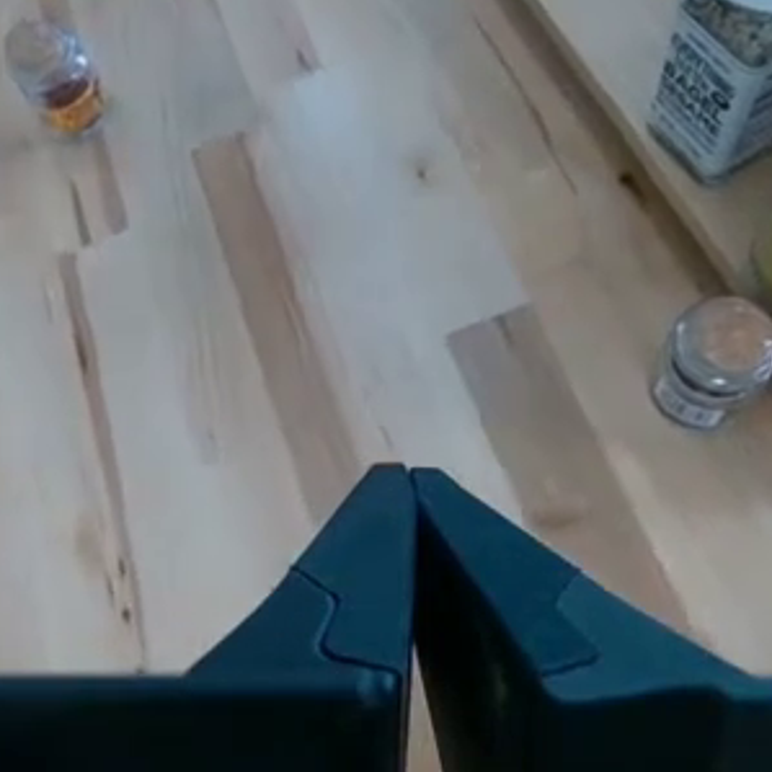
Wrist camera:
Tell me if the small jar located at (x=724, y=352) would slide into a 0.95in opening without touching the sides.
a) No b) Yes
a) No
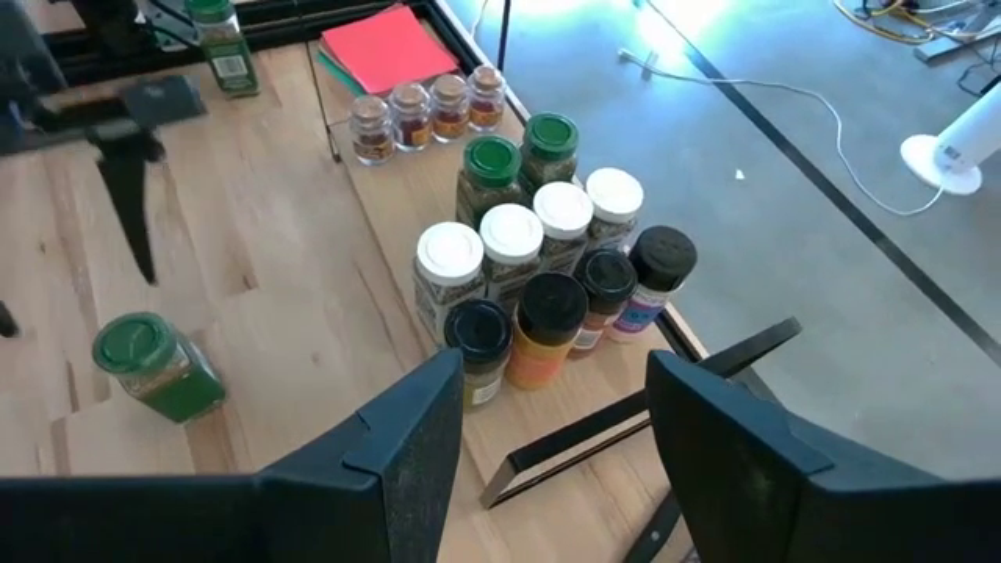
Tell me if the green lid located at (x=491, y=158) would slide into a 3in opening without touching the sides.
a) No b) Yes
b) Yes
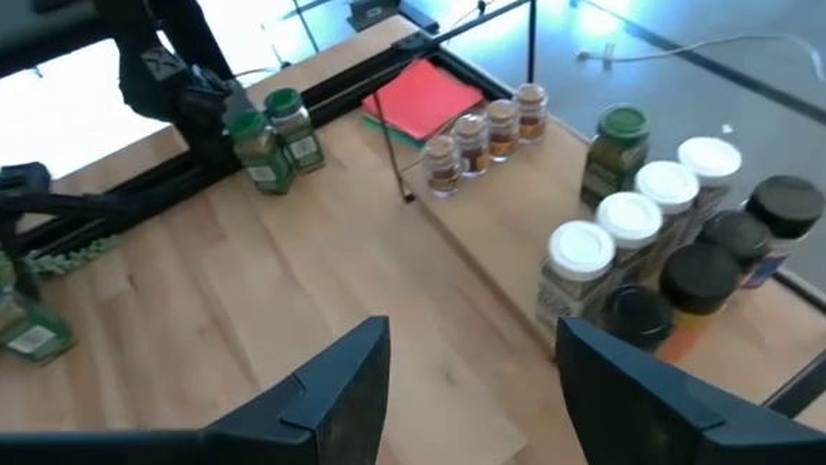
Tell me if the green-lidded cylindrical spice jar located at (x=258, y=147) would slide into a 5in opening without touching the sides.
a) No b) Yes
b) Yes
